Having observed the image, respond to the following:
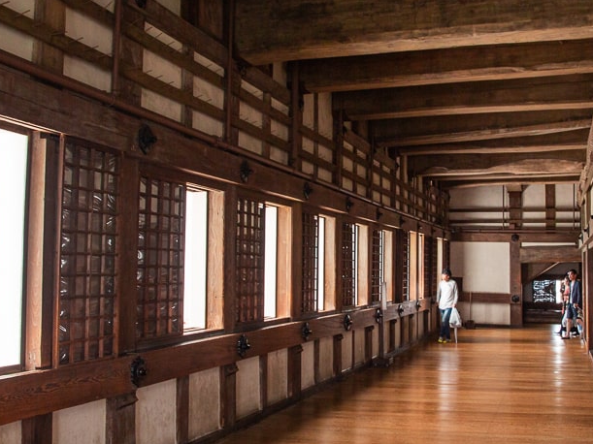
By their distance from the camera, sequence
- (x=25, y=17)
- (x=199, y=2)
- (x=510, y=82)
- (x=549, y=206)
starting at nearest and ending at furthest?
(x=25, y=17), (x=199, y=2), (x=510, y=82), (x=549, y=206)

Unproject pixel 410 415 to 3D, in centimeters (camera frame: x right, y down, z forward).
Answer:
(102, 173, 645)

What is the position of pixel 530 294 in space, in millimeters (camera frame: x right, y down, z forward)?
(6421, 1986, 19397)

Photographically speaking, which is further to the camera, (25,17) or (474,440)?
(474,440)

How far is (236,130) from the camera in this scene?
5890mm

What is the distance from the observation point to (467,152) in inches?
456

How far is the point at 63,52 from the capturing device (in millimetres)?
3981

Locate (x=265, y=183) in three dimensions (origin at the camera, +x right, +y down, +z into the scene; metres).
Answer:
(-0.25, -0.33, 6.24)

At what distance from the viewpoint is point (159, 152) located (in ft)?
15.3

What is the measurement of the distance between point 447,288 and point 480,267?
159 inches

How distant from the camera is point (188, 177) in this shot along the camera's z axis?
5.18 meters

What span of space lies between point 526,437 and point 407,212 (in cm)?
674

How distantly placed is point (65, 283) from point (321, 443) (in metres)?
2.44

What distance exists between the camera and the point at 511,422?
6088 mm

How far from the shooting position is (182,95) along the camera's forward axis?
5090 mm

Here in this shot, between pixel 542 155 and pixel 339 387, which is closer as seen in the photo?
pixel 339 387

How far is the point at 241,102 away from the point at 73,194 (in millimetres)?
2307

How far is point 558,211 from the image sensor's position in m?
15.5

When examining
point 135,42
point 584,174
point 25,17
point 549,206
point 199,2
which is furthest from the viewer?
point 549,206

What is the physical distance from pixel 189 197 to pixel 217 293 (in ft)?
2.52

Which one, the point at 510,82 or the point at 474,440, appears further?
the point at 510,82

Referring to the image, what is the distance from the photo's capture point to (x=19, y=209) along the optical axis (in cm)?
385

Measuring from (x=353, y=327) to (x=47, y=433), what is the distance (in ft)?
17.1
